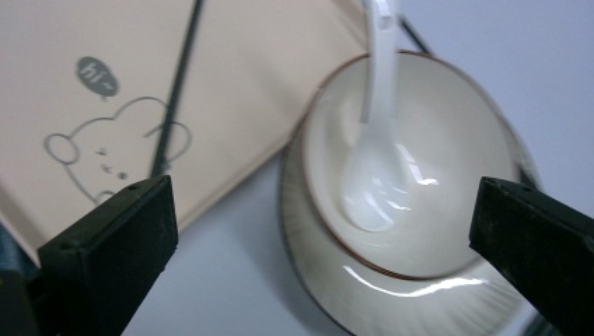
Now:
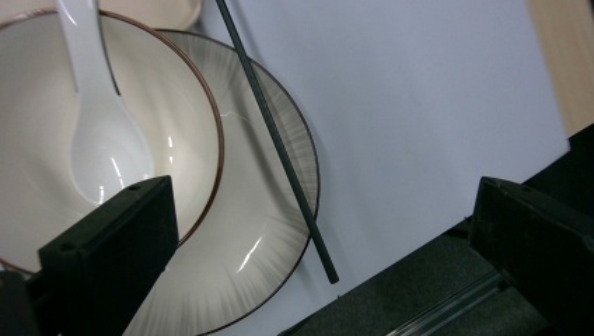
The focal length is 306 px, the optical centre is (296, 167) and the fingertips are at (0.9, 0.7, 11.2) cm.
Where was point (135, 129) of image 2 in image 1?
[396, 156]
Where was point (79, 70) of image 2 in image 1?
[372, 102]
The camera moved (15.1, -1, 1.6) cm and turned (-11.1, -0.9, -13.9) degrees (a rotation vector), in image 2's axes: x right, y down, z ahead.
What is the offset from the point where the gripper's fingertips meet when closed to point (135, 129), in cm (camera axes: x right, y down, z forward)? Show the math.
Match in image 1: (396, 156)
Lens distortion: small
Corrected for the turn = (396, 156) rotated by (11.1, 0.9, 13.9) degrees = (410, 122)
Parallax in x = 410 - 135 = 275 px
Pixels from centre = 410 - 296 = 114 px
Depth = (focal length * move right - pixels from centre * move ahead) / parallax = (306 * 15.1 - 114 * 1.6) / 275 = (4620.6 - 182.4) / 275 = 4438.2 / 275 = 16.1 cm
Right of the camera = (x - centre x) * depth / focal length = (135 - 296) * 16.1 / 306 = -8.5 cm
Down from the camera = (y - centre y) * depth / focal length = (129 - 167) * 16.1 / 306 = -2.0 cm
From the fingertips = (right, down, depth) - fingertips = (-8.5, -2.0, 16.1) - (0.9, 0.7, 11.2) = (-9.4, -2.7, 4.9) cm
If I closed now, would that point be between the fingertips? no
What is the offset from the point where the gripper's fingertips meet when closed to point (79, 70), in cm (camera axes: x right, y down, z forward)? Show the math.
Match in image 1: (372, 102)
Lens distortion: small
Corrected for the turn = (372, 102) rotated by (11.1, 0.9, 13.9) degrees = (403, 59)
Parallax in x = 403 - 79 = 324 px
Pixels from centre = 403 - 296 = 107 px
Depth = (focal length * move right - pixels from centre * move ahead) / parallax = (306 * 15.1 - 107 * 1.6) / 324 = (4620.6 - 171.2) / 324 = 4449.4 / 324 = 13.7 cm
Right of the camera ~ -9.9 cm
Down from the camera ~ -4.4 cm
From the fingertips = (right, down, depth) - fingertips = (-9.9, -4.4, 13.7) - (0.9, 0.7, 11.2) = (-10.8, -5.1, 2.5) cm
If I closed now, would that point be between the fingertips? no
